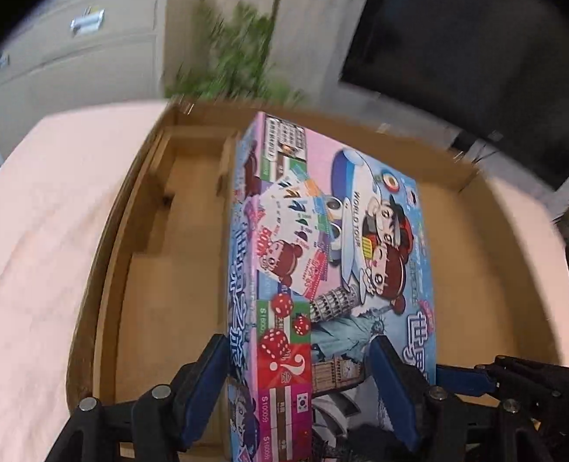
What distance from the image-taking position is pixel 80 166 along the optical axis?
0.276 meters

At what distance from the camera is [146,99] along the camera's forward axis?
0.537m

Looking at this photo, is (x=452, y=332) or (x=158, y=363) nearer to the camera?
(x=158, y=363)

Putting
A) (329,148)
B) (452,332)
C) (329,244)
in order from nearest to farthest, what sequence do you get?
1. (329,244)
2. (329,148)
3. (452,332)

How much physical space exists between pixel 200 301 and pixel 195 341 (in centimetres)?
2.6

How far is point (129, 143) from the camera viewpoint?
31.2 cm

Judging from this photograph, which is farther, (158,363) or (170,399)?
(158,363)

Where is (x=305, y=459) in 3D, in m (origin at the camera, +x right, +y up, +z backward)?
(0.007, -0.091, -0.079)

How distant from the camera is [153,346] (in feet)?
0.437

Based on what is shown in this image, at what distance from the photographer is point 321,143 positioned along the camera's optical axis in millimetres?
142

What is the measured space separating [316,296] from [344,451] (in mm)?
74

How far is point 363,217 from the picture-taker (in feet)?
0.450

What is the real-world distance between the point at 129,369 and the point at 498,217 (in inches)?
17.18

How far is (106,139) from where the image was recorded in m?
0.314

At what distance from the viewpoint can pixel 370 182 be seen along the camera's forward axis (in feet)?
0.492

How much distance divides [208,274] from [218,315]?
3.0 cm

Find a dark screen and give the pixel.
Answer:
(471, 53)

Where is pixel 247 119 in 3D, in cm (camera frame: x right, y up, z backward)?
(-4.2, 12.7, -28.5)
